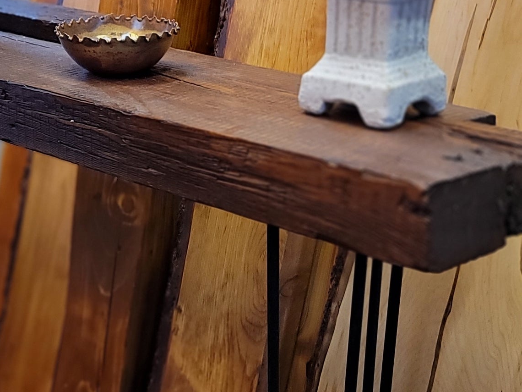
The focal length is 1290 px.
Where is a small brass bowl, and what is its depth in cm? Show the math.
Pixel: (117, 42)
Edge pixels: (60, 42), (172, 40)
Size in the image = sqrt((172 - 60)^2 + (42 - 40)^2) = 112 px
True size: about 13.2 cm
Distance = focal length * true size / size in the image = 1290 * 13.2 / 112 = 152.0 cm
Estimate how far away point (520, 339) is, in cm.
152.2
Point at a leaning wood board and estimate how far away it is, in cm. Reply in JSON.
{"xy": [21, 162], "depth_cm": 226.8}
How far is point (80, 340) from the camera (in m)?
1.992
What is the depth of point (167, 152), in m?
1.381
